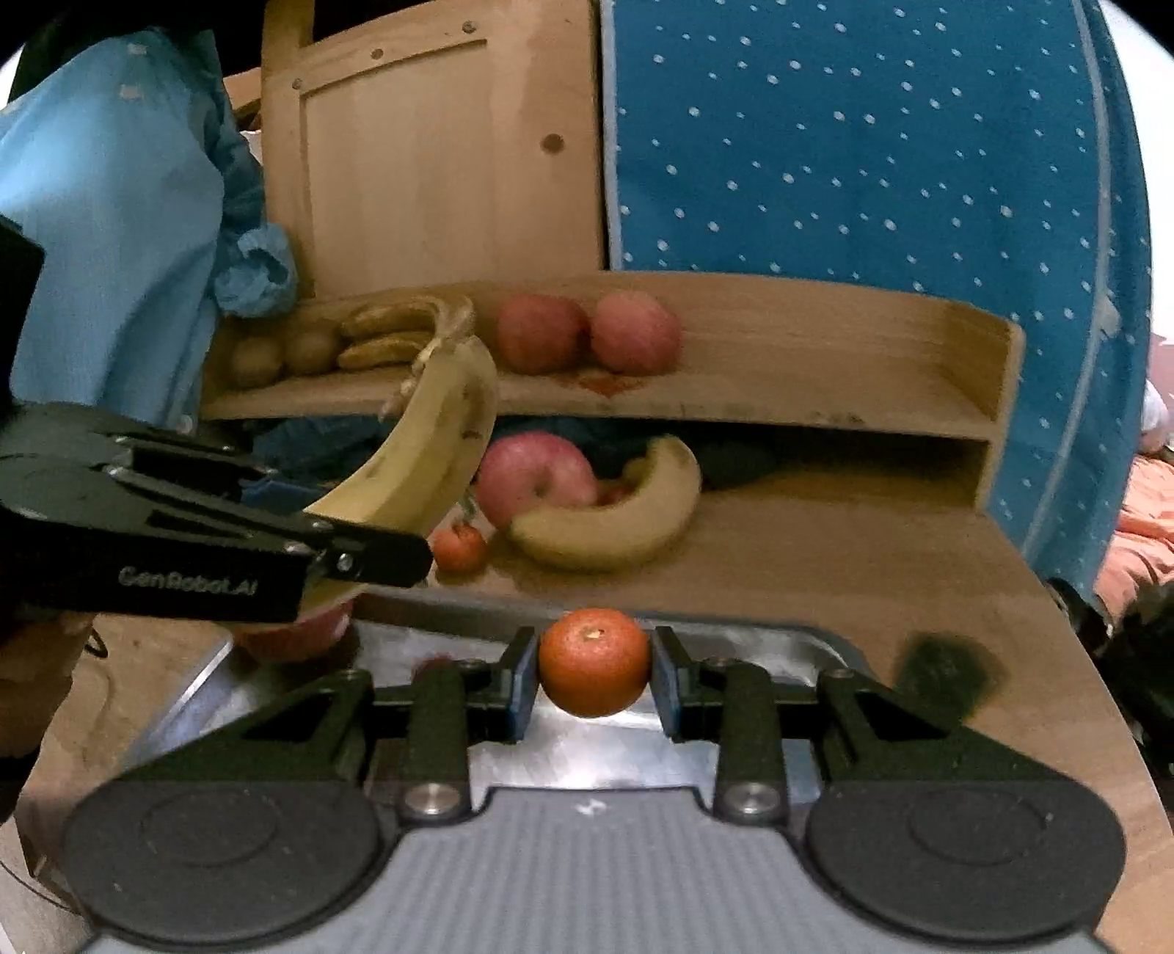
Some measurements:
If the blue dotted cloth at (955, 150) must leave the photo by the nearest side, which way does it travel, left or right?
Right
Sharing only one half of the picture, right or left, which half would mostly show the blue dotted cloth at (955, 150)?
Right
